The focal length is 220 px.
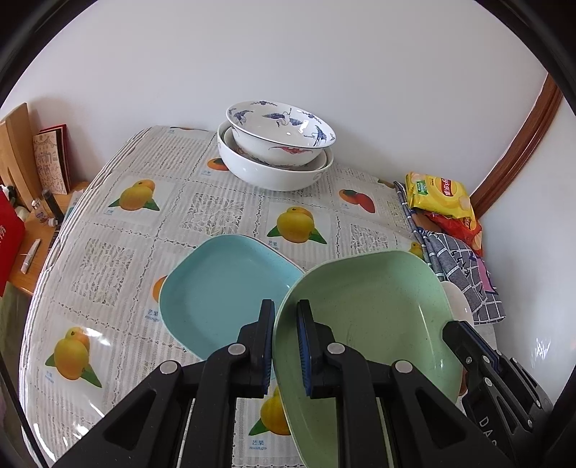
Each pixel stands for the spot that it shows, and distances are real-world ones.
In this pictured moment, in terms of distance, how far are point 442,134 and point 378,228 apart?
0.349 meters

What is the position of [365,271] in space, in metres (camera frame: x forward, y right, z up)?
(0.147, 0.056, -0.015)

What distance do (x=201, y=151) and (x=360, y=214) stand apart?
12.63 inches

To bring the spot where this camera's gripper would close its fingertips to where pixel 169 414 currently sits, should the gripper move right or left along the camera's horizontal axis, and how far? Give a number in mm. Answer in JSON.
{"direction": "left", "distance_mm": 35}

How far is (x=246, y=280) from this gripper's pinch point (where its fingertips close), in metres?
0.122

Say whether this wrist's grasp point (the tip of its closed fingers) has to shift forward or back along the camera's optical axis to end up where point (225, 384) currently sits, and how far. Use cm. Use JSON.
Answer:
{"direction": "back", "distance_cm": 7.1}

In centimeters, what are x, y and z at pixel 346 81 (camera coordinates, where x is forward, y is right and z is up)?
(33.6, 12.3, 33.8)

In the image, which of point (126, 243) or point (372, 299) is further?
point (126, 243)

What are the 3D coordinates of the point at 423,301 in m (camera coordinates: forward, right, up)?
(0.147, 0.110, -0.040)

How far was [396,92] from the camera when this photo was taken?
0.338m

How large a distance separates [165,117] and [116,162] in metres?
0.162

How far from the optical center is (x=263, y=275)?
0.832 feet

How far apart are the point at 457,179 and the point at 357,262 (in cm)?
64.3

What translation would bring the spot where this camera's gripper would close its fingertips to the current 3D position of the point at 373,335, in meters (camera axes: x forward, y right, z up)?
(0.008, 0.062, -0.024)

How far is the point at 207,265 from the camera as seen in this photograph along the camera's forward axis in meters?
0.233

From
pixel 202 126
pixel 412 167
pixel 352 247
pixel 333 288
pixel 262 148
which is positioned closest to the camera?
pixel 333 288

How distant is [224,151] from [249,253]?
0.155 metres

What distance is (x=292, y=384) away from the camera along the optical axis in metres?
0.100

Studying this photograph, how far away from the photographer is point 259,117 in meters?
0.361

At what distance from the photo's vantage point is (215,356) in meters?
0.072

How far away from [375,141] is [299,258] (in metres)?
0.359

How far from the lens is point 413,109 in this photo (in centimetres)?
36.4

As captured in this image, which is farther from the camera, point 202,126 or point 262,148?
point 202,126

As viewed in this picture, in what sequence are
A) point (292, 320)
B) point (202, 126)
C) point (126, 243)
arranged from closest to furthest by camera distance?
point (292, 320)
point (126, 243)
point (202, 126)

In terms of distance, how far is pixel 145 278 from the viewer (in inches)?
8.55

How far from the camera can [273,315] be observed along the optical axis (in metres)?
0.103
